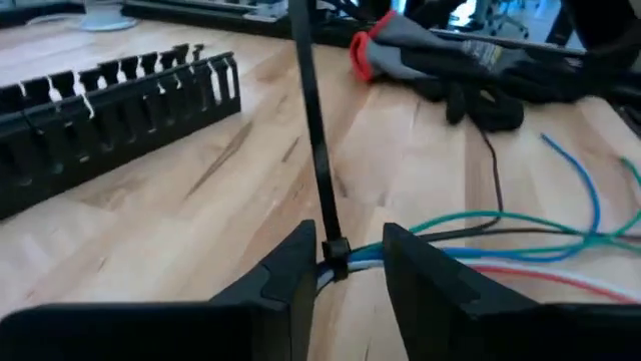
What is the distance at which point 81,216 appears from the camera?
17.0 cm

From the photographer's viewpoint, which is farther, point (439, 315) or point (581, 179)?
point (581, 179)

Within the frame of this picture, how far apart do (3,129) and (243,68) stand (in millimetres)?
236

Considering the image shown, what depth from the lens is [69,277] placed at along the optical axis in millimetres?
140

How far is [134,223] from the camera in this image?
0.168 m

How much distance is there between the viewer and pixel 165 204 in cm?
18.0

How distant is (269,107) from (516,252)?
0.213m

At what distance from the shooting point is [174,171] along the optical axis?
204 mm

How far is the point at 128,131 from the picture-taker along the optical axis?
20.2 centimetres

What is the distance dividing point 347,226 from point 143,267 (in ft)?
0.326

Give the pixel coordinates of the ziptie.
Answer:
(315, 150)

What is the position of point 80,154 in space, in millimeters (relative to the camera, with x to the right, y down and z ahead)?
(-139, -17, 184)

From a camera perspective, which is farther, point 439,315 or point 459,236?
point 459,236

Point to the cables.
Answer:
(483, 252)

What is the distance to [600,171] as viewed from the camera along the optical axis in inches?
8.98

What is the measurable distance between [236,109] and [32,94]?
12.8cm

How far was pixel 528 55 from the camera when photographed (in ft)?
1.163

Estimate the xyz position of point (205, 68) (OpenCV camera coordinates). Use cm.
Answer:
(-8.4, -8.3, 23.2)

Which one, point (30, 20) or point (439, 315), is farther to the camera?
point (30, 20)
